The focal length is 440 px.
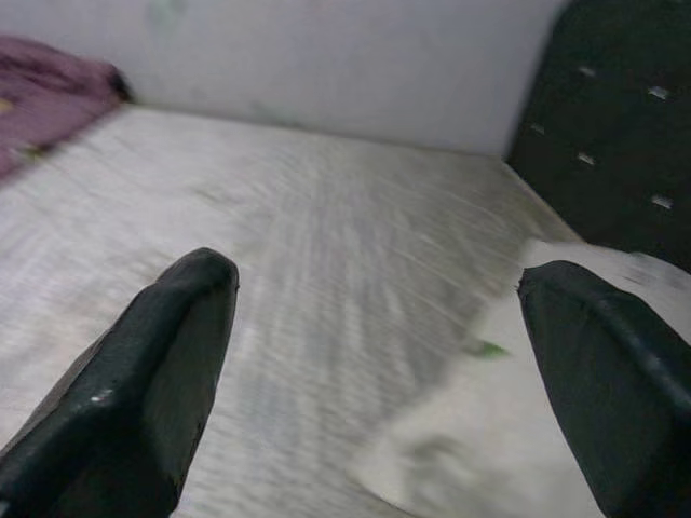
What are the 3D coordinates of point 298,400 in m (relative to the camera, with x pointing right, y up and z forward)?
(-0.056, -0.176, 0.535)

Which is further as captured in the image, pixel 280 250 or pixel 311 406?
pixel 280 250

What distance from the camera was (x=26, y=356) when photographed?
1.739 ft

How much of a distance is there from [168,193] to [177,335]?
3.053ft

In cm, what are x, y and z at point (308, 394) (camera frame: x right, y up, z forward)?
(-4.5, -17.2, 54.7)

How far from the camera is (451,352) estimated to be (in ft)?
2.149

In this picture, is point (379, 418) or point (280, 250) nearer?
point (379, 418)

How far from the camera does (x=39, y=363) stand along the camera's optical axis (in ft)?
1.723

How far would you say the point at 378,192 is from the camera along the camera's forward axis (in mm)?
1096

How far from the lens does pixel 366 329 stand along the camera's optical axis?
66.6 cm

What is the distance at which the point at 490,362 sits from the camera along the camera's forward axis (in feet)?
1.550

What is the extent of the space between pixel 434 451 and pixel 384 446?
69 millimetres

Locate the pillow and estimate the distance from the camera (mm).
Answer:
(507, 432), 398 mm

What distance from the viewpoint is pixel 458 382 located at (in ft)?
1.524

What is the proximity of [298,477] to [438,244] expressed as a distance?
0.585 metres

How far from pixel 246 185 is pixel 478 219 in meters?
0.554

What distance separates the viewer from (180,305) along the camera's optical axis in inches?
2.83

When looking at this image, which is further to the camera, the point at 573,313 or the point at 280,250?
the point at 280,250
